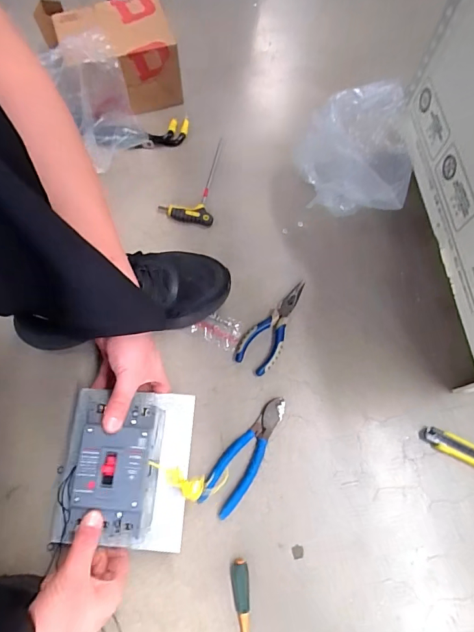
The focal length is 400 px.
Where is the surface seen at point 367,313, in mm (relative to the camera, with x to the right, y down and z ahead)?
(194, -4, 591)

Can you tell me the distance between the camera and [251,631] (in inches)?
18.26

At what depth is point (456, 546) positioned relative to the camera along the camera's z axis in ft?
1.637

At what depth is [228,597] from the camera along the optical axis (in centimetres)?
47.0

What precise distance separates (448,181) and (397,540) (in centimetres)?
45.9

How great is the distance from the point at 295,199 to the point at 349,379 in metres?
0.303

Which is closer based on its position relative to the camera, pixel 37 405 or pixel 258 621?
pixel 258 621

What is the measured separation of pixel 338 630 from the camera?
46.8cm

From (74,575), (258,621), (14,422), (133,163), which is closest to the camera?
(74,575)

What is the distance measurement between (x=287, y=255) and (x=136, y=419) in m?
0.342

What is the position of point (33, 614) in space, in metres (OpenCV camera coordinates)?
(-0.178, 0.261, 0.346)

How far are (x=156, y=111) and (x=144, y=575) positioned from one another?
2.364 ft

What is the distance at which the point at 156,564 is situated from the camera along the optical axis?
0.489 meters

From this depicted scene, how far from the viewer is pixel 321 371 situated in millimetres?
572

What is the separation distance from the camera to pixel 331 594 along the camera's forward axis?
1.571ft

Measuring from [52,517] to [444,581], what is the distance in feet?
1.614

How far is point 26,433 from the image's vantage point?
21.08 inches

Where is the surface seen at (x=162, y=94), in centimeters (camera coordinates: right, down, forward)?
(-13.0, -38.6, 69.0)

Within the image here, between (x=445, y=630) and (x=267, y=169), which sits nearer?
(x=445, y=630)

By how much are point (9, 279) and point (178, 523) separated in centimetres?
33.9

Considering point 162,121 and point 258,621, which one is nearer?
point 258,621

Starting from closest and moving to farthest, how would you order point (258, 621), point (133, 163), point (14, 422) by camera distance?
point (258, 621), point (14, 422), point (133, 163)

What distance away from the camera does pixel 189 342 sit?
575 millimetres
